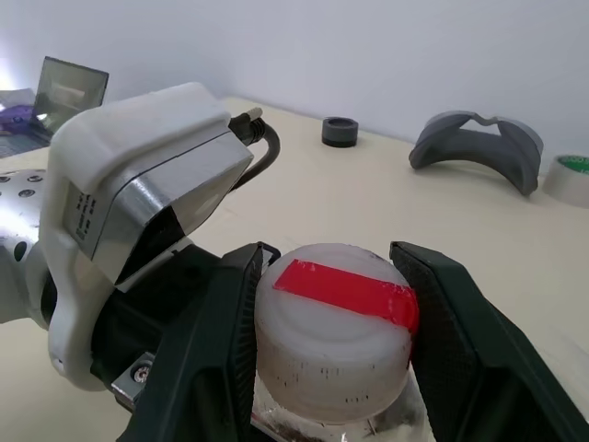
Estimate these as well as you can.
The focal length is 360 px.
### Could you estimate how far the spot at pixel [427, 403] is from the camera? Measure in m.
0.077 meters

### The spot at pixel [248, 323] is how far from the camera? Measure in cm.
7.3 centimeters

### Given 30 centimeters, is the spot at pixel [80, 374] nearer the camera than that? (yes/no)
yes

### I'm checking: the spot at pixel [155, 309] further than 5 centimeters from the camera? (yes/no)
yes

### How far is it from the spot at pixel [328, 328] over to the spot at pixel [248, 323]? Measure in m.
0.017 meters

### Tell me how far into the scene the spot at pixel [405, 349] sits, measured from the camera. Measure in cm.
7.6 centimeters

